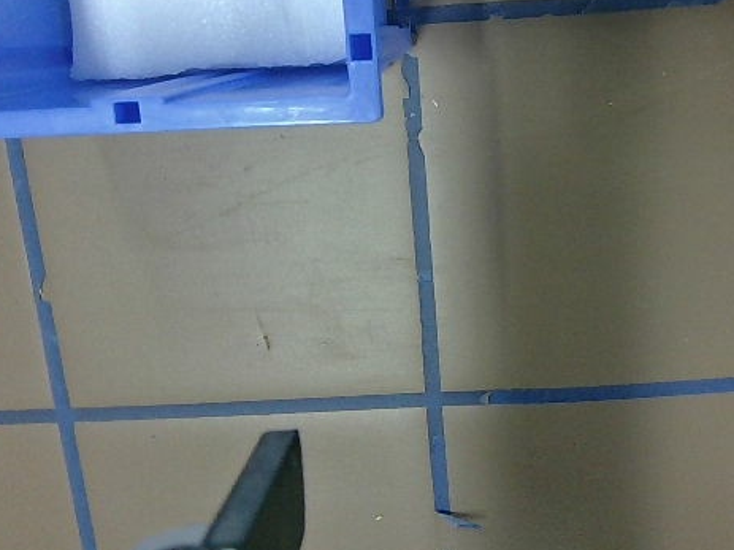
Query: The blue bin at (13, 89) — how far ahead of the fingertips along the approach axis?
1. 116 millimeters 2. 204 millimeters 3. 66 millimeters
Result: 2
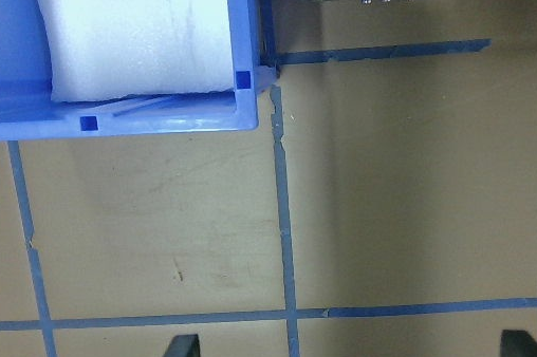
Query: The blue bin at (11, 107) — how far ahead of the fingertips along the approach axis?
1. 204 millimeters 2. 309 millimeters 3. 135 millimeters
Result: 1
